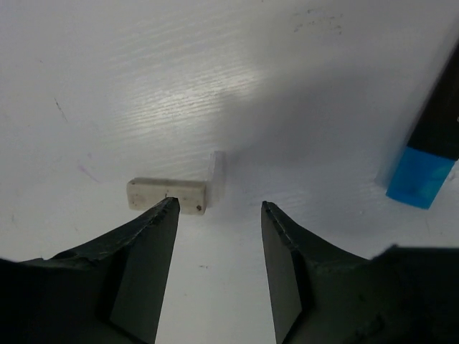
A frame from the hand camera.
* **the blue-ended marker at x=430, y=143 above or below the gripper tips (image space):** Above.
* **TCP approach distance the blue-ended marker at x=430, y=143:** 2.9 cm.
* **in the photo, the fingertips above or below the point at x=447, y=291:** Above.
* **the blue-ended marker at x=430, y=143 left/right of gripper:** Right.
